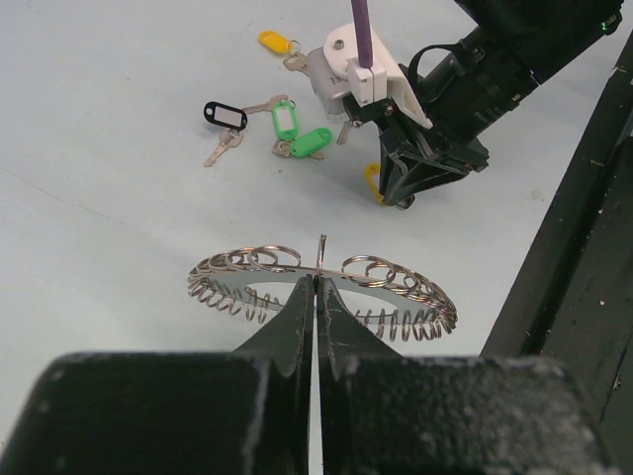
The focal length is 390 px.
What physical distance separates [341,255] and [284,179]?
99 millimetres

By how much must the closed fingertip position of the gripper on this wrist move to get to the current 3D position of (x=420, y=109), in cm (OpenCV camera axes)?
(6.4, -9.9, 8.9)

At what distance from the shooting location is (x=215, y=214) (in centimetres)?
38.2

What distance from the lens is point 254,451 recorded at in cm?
3.4

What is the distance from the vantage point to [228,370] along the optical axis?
0.112ft

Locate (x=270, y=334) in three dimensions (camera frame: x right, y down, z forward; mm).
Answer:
(-12, 22, 91)

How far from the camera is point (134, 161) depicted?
40.5 centimetres

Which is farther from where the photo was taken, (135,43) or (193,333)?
(135,43)

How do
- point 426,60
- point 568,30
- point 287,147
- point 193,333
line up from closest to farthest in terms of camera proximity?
point 568,30, point 193,333, point 287,147, point 426,60

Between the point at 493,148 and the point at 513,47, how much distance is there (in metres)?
0.191

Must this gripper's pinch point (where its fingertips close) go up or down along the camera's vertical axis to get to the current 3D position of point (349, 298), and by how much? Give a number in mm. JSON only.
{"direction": "down", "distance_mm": 34}

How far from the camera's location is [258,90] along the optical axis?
1.415 ft

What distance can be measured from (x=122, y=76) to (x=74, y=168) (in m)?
0.124

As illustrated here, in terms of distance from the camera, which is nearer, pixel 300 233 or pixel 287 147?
pixel 300 233

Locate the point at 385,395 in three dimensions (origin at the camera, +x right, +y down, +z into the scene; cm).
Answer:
(0.6, 1.3, 3.3)

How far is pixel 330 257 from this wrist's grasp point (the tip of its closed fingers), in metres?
0.214

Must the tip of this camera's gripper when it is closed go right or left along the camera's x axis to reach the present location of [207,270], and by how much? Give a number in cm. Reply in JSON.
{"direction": "left", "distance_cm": 5.1}

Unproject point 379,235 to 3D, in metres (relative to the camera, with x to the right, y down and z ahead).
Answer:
(0.057, -0.005, 0.370)

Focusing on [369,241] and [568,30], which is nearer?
[568,30]

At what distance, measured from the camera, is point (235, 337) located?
342 millimetres

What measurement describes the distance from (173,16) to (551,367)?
1.844 ft

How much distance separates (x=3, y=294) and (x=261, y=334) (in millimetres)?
393

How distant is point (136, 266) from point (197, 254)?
58 millimetres

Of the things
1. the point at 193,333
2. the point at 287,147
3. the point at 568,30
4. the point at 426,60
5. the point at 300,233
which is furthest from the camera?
the point at 426,60

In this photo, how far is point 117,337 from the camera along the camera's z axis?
0.345 metres

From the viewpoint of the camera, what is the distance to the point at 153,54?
453 mm

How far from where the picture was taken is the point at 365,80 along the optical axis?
20.3 cm
